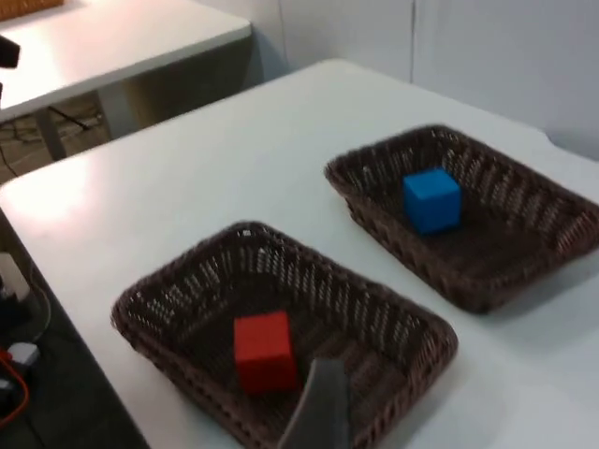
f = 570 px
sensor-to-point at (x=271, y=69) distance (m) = 1.372
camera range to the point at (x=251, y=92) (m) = 1.080
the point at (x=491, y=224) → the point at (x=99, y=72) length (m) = 0.897
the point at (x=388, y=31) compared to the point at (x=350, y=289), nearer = point at (x=350, y=289)
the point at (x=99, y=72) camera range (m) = 1.201
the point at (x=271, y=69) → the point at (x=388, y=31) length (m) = 0.421
